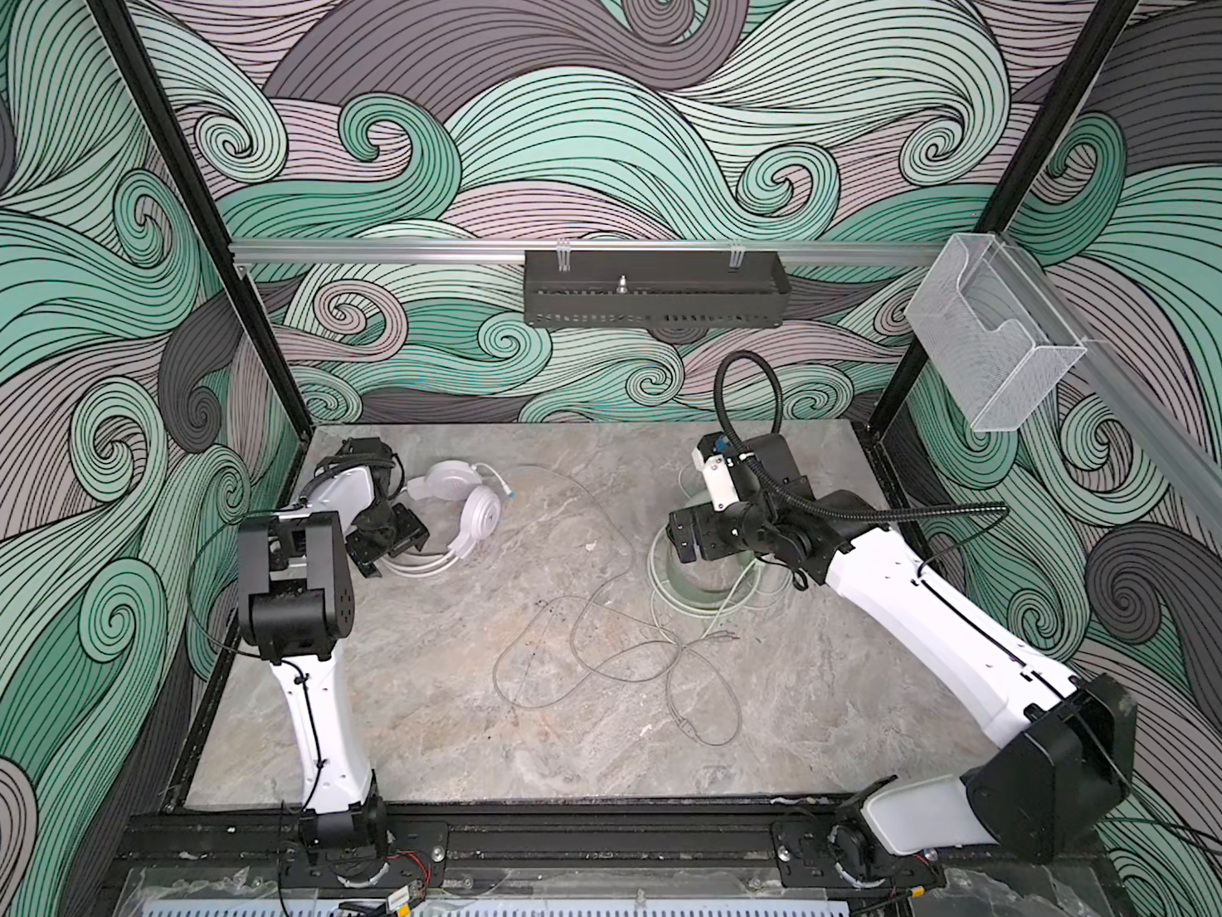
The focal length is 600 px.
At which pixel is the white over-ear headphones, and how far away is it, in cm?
(451, 480), 106.9 cm
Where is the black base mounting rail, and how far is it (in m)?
(182, 836), 0.777 m
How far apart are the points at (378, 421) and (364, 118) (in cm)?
59.2
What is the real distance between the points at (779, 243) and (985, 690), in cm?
76.4
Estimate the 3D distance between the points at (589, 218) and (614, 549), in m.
0.55
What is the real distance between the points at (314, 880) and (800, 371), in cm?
114.0
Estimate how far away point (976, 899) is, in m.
0.72
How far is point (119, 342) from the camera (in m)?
0.77
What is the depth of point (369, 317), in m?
1.10
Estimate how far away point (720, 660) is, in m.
0.92
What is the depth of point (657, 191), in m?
0.93
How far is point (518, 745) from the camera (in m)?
0.84
